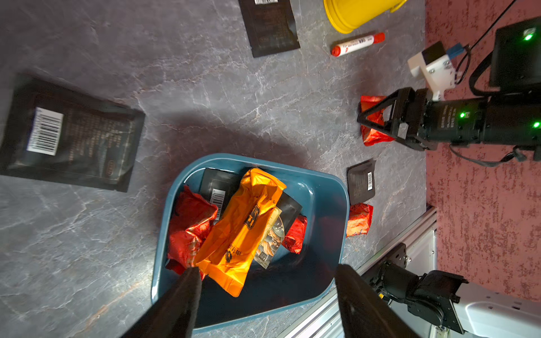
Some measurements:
<question>How far should the jaws open to grab the orange tea bag seen at [226, 254]? Answer in centimetres.</question>
<answer>5.2cm</answer>
<question>How far does the red-and-white marker lie from the point of view of this shot? Answer in centimetres.</question>
<answer>33.7cm</answer>
<question>So how far away from us is the orange tea bag seen at [226, 254] in this picture? Answer in centimetres.</question>
<answer>18.9cm</answer>
<question>Tell me how long the orange tea bag seen at [226, 254] is, end to end. Answer in centimetres.</question>
<answer>12.6cm</answer>
